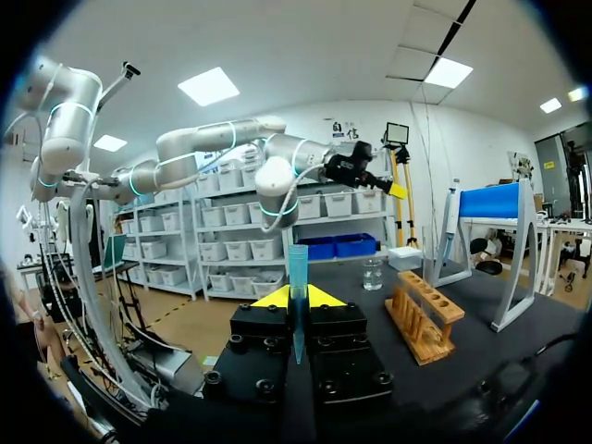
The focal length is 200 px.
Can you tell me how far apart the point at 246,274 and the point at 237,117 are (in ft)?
7.74

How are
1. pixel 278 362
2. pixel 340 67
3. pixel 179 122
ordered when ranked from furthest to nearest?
pixel 179 122 > pixel 340 67 > pixel 278 362

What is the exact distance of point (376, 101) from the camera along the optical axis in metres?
2.42

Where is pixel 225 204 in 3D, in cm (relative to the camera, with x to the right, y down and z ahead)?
(-105.4, -15.8, 261.5)

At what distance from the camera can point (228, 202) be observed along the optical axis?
2.61m

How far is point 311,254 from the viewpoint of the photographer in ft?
6.43

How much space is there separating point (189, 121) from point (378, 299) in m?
3.31

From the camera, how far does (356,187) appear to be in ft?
1.42

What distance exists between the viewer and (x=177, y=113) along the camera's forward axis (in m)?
2.16

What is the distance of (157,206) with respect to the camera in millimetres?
2643

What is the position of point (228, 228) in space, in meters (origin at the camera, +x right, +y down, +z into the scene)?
(-0.821, 0.147, 2.123)

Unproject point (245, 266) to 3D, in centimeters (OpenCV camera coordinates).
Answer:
(-74.3, 69.3, 253.4)

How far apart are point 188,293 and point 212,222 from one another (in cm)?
109.7

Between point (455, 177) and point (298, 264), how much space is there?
3.31 metres

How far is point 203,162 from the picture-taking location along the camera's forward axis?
108.62 inches

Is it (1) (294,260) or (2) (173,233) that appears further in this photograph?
(2) (173,233)

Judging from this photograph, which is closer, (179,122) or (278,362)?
(278,362)

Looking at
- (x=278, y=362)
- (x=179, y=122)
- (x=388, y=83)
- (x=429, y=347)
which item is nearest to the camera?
(x=278, y=362)

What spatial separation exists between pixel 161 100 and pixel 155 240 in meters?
2.35

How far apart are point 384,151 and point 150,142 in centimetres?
393.1

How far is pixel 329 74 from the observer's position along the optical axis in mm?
1891

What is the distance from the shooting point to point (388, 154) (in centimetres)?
184.4

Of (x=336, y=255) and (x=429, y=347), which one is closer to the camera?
(x=429, y=347)
